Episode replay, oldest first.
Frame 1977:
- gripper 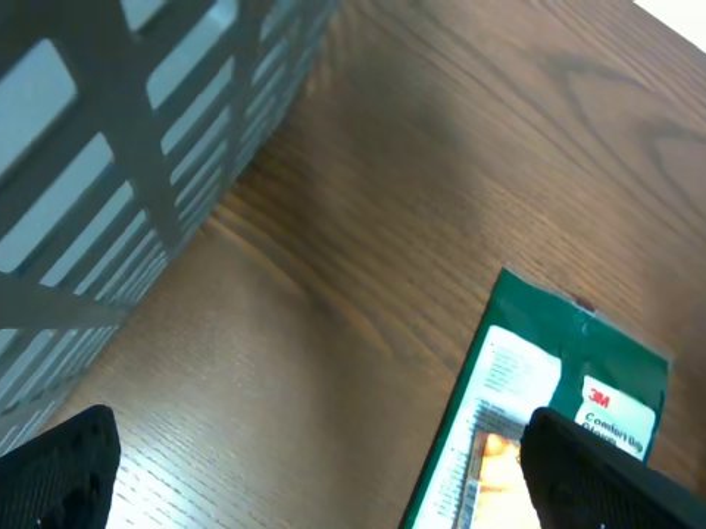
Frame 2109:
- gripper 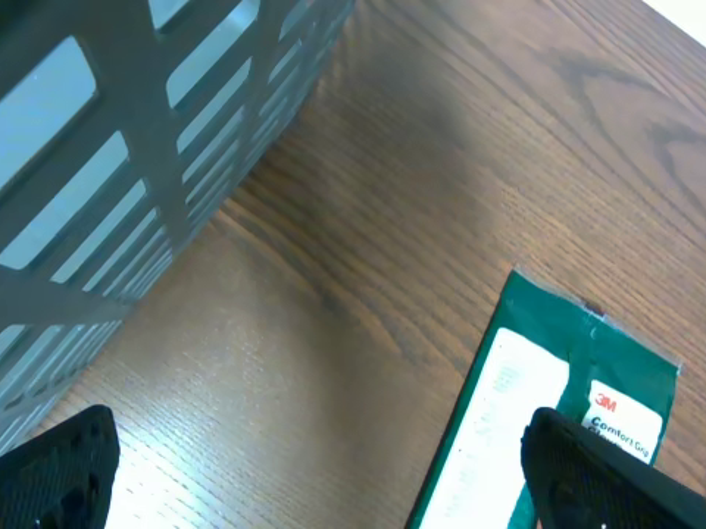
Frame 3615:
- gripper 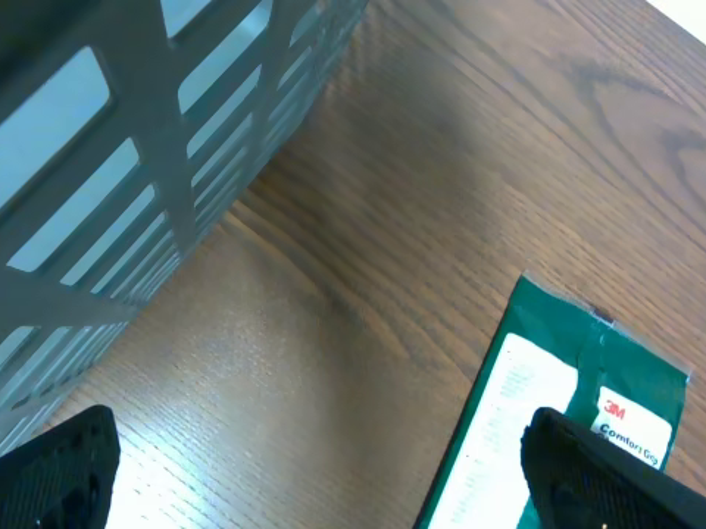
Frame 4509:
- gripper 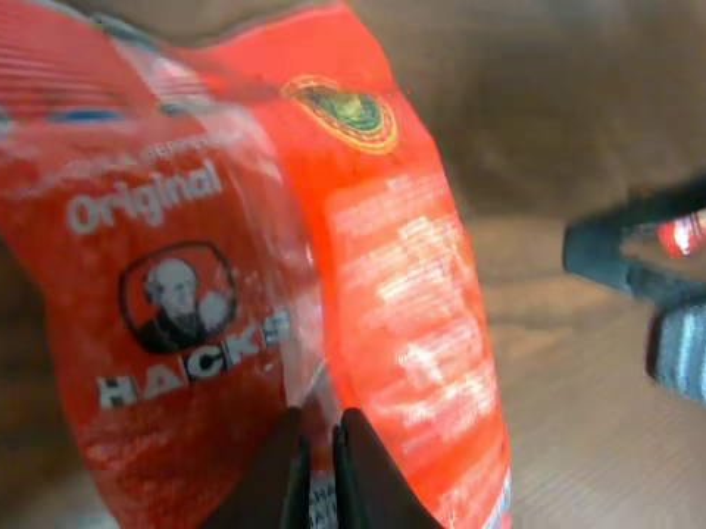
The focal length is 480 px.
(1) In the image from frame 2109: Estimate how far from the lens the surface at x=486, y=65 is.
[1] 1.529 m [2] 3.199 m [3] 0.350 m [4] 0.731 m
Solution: [3]
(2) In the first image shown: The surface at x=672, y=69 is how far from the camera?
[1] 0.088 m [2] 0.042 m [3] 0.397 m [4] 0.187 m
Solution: [3]
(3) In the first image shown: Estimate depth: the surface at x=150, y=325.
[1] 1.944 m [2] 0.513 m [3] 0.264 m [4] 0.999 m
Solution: [3]
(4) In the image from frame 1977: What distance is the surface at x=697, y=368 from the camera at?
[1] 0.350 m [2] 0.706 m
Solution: [1]
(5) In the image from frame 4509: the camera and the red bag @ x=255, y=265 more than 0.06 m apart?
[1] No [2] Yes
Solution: [2]
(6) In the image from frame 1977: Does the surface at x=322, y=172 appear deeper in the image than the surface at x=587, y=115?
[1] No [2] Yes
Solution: [1]
